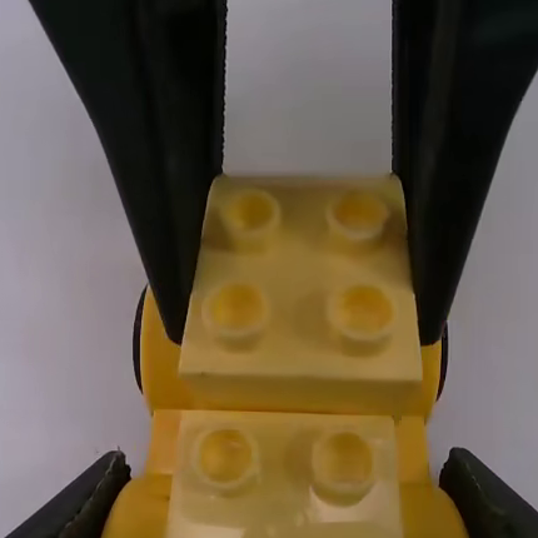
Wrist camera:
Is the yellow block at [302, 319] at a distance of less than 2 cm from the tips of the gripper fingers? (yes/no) No.
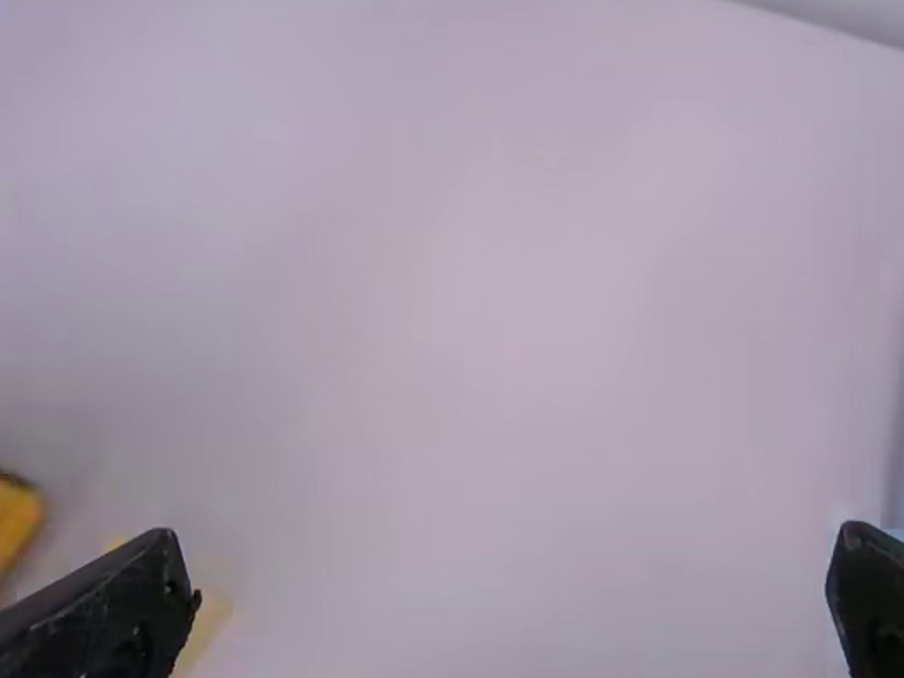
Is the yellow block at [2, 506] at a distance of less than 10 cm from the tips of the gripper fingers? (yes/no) No.
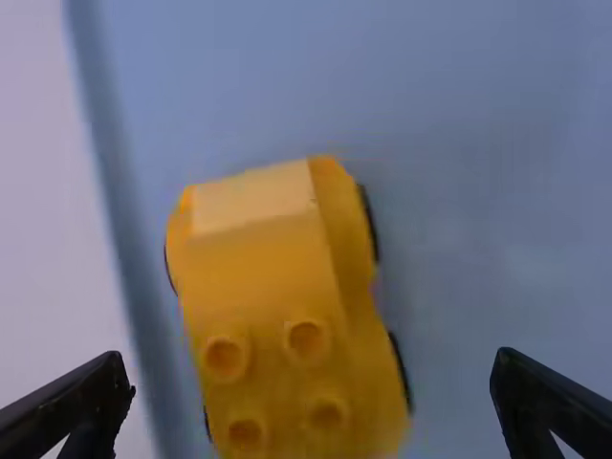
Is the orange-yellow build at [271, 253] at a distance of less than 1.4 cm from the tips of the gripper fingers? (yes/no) No.
